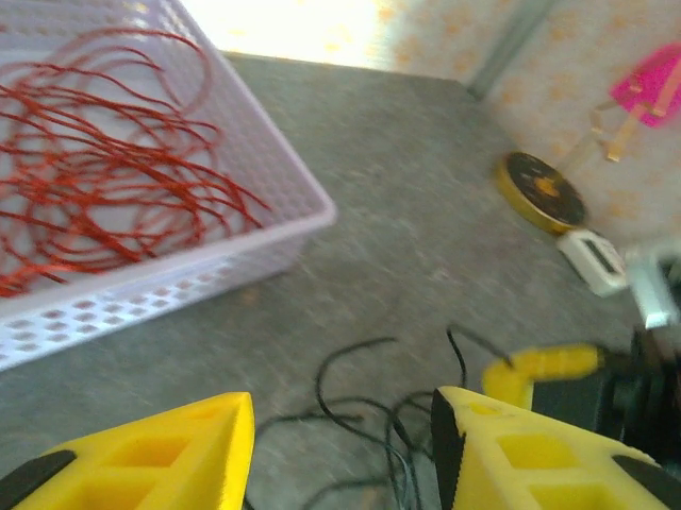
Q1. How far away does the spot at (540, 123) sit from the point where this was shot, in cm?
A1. ~73.9 centimeters

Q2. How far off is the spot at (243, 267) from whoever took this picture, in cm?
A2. ~30.1 centimeters

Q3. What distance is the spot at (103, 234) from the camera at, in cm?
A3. ~30.5 centimeters

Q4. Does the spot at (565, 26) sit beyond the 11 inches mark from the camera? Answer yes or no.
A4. Yes

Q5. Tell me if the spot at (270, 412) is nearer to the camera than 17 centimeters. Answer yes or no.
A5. No

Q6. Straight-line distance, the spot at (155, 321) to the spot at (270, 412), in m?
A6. ~0.103 meters

